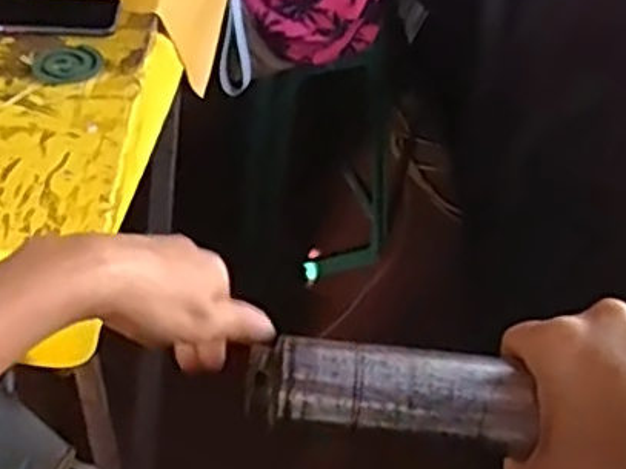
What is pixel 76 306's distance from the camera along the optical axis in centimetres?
35.3

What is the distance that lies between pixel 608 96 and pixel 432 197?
2.702ft

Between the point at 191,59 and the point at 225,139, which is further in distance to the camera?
the point at 225,139

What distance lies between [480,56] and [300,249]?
0.619m

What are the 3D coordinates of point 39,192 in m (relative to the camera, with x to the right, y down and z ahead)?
(-0.246, -0.037, 0.758)

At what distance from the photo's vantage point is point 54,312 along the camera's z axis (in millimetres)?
346

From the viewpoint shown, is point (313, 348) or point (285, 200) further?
point (285, 200)

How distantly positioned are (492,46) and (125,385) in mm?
786

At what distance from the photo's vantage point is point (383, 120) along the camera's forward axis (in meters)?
1.869

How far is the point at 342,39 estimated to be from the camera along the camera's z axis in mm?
1473

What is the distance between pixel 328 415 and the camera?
0.340 m

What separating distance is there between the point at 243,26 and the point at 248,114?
6.76 inches

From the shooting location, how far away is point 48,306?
34.3cm

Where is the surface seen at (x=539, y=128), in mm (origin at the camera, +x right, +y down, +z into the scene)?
(317, -150, 1218)

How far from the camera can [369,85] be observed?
5.889 ft

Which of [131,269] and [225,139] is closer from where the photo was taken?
[131,269]

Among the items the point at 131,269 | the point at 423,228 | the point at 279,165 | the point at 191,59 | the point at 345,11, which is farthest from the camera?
the point at 423,228

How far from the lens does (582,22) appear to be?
1.241 meters

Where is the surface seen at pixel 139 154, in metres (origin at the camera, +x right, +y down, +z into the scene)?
(-0.184, -0.084, 0.896)

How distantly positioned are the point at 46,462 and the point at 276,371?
2.150 feet

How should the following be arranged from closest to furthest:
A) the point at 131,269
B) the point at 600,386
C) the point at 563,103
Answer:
the point at 600,386, the point at 131,269, the point at 563,103

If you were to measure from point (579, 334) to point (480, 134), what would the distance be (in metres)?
1.019

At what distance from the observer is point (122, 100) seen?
0.871 m
